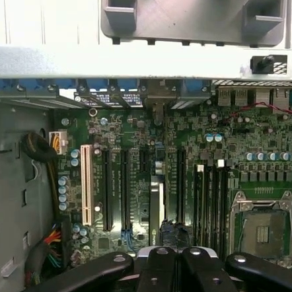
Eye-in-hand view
Please tell me whether the spot at pixel (x=197, y=208) or the spot at pixel (x=151, y=287) is farther from the camera.
The spot at pixel (x=197, y=208)
Distance from camera: which is greater, the spot at pixel (x=35, y=160) or the CPU socket at (x=260, y=231)?
The CPU socket at (x=260, y=231)
The spot at pixel (x=24, y=188) — depth? In cm, please.
24 centimeters
Which one is deeper in the image, the spot at pixel (x=276, y=188) or the spot at pixel (x=47, y=159)?
The spot at pixel (x=276, y=188)
how far between the spot at pixel (x=24, y=188) and the CPU socket at (x=260, y=231)
In cm, please.
25 centimeters
How far do you reckon the spot at pixel (x=276, y=188) is from the spot at pixel (x=261, y=244)? In cm, please.
7 centimeters
What depth would a depth sensor at the camera report for the spot at pixel (x=261, y=244)? In cm, please.
29 centimeters
